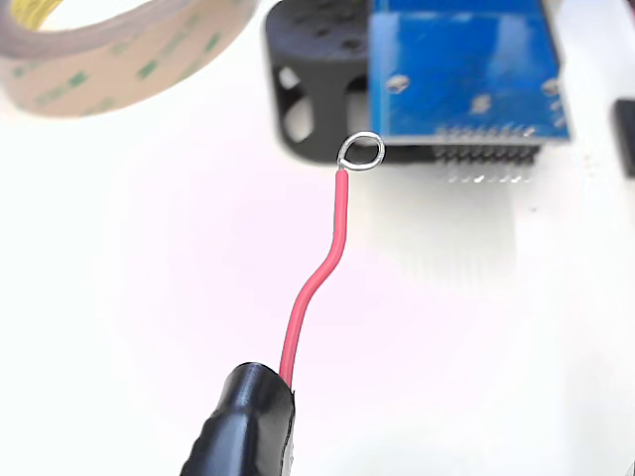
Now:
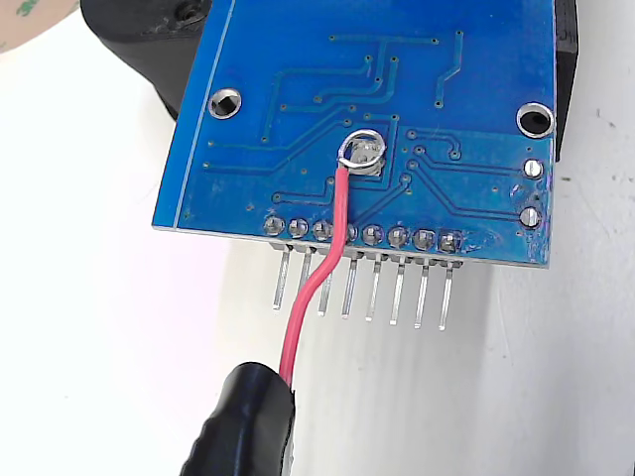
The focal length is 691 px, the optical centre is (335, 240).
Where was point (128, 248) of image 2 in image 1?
[264, 226]
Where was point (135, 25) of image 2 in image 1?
[314, 54]
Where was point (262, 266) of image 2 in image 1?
[370, 226]
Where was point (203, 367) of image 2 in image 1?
[339, 289]
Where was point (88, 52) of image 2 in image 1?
[198, 111]
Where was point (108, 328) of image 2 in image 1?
[256, 277]
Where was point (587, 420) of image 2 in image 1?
[591, 288]
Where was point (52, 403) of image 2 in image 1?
[208, 336]
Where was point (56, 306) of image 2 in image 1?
[205, 270]
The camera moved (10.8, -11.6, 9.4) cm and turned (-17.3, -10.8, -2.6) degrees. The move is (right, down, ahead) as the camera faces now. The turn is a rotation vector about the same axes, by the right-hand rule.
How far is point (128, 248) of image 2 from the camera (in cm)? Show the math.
Match in image 1: (264, 226)
Lens distortion: too large to triangulate
Estimated depth ≈ 24.3 cm
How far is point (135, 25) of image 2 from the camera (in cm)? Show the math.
Match in image 1: (314, 54)
Lens distortion: too large to triangulate
Estimated depth ≈ 17.7 cm
